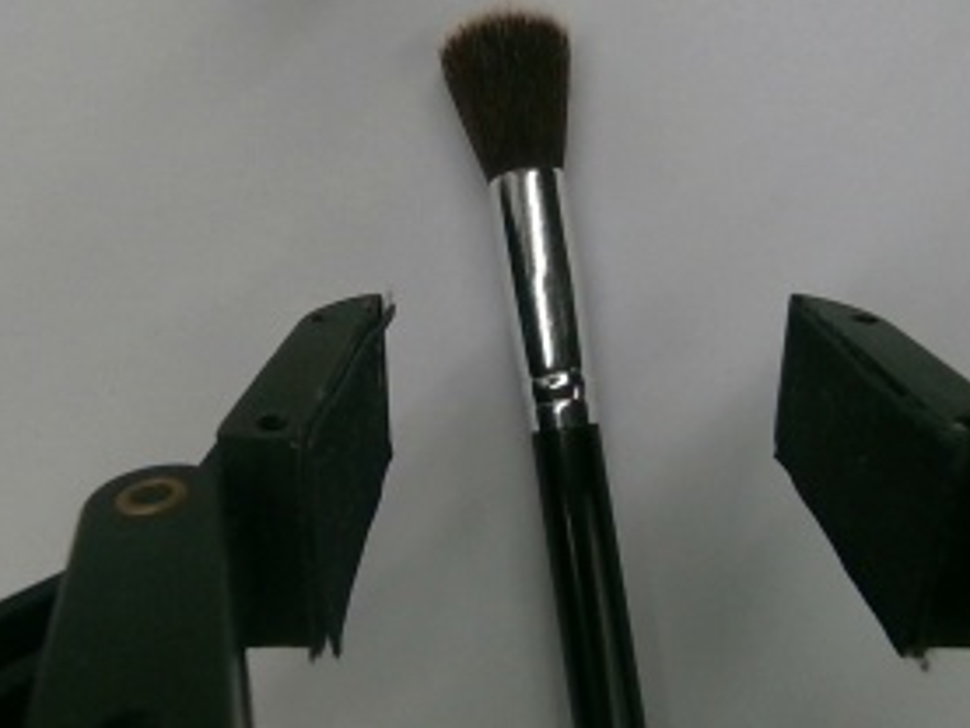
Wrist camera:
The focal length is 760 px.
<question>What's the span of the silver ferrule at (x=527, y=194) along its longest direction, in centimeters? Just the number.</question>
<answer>5</answer>
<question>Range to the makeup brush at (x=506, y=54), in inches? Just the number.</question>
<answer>5</answer>
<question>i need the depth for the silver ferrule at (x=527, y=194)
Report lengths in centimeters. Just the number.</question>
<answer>13</answer>
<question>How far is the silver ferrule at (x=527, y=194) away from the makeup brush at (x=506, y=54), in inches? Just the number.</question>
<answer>1</answer>
